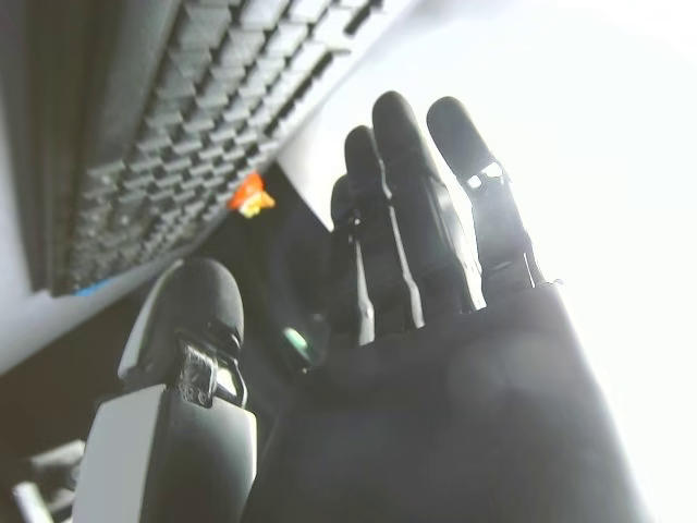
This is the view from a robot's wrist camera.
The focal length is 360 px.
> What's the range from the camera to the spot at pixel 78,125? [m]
0.13
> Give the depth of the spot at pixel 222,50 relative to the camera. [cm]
13
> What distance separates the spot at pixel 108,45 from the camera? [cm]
10
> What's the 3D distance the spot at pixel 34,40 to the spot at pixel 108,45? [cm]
2
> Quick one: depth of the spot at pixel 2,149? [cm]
13
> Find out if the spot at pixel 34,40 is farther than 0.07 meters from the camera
Yes
